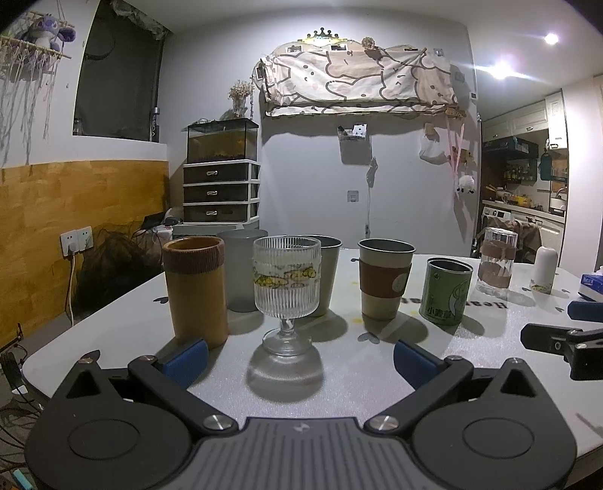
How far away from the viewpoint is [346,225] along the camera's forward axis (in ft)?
4.433

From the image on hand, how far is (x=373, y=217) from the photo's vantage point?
4.323 ft

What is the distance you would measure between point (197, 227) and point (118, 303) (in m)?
0.801

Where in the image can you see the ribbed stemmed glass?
(286,290)

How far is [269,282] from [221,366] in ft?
0.342

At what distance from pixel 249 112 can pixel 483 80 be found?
6.483 feet

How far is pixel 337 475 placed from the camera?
45mm

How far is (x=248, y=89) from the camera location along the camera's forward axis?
1.121 m

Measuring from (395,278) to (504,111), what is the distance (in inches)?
124.26

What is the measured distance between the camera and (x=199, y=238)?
12.68 inches

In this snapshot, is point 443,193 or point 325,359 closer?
point 325,359

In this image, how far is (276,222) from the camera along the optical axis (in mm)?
1398

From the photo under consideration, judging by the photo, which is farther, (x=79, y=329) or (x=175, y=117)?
(x=175, y=117)

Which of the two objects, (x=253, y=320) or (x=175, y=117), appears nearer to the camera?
(x=253, y=320)

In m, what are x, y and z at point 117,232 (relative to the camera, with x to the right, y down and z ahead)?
(-0.746, -0.177, 0.966)

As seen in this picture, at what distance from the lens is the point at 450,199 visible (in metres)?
1.214

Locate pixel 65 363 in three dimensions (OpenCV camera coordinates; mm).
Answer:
(-284, 106, 239)

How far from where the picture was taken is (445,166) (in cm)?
116.9
